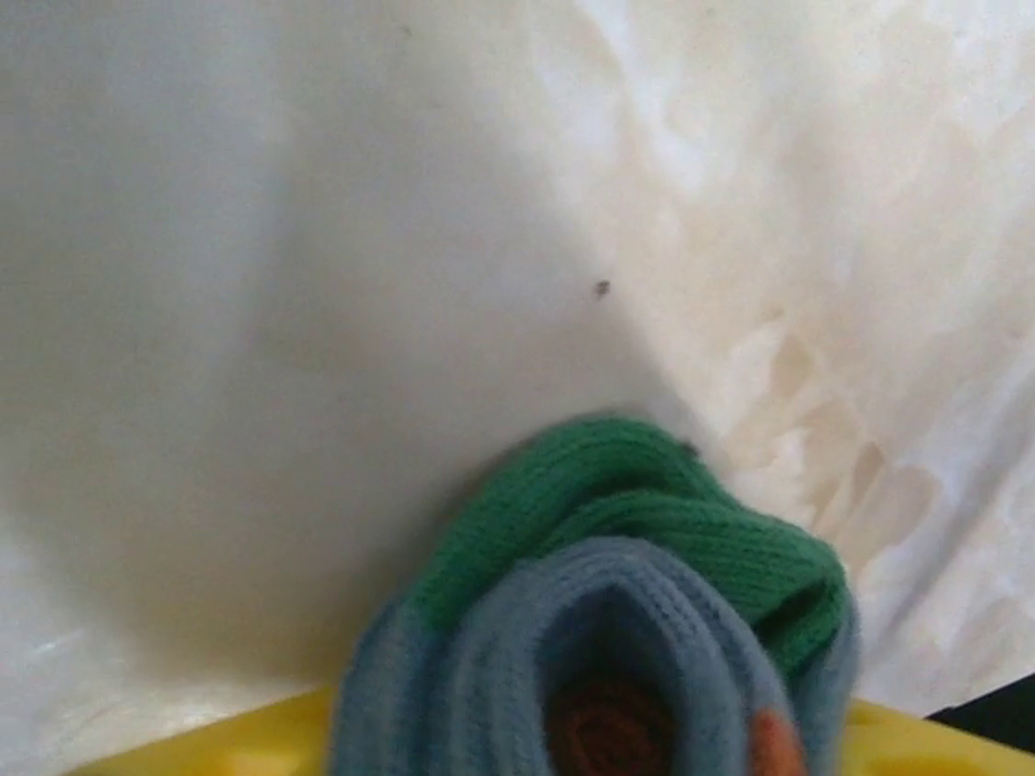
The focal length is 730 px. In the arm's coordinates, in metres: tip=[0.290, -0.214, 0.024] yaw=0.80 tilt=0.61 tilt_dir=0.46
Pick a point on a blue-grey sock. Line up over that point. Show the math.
Blue-grey sock: pixel (589, 626)
Where the gripper would land: (536, 649)
Error right in the image ~ -0.003 m
Error up in the image ~ 0.026 m
Image right, in the arm's axes = (cos(yaw), sin(yaw)) = (cos(0.80), sin(0.80)) = (0.697, 0.717)
Image up, in the arm's axes = (-sin(yaw), cos(yaw)) = (-0.717, 0.697)
Move = error right * image right + error up * image up = -0.003 * (0.697, 0.717) + 0.026 * (-0.717, 0.697) = (-0.021, 0.016) m
Target = tip + move = (0.290, -0.214) + (-0.021, 0.016) = (0.269, -0.198) m
Length of the move = sqrt((-0.021)**2 + 0.016**2) = 0.026 m
Lined up already (within 0.02 m)? 0.026 >= 0.02, so no
